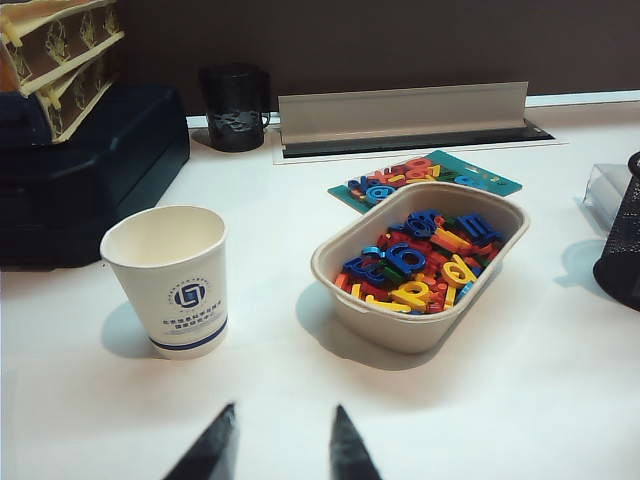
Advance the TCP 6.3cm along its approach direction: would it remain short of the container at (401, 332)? Yes
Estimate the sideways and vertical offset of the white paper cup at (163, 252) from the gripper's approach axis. Left by 10.8cm, down by 8.2cm
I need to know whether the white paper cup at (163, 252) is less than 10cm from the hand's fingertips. No
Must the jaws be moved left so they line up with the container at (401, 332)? No
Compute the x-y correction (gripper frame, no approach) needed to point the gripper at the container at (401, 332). Right by 5.3cm, down by 10.8cm
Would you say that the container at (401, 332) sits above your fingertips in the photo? Yes
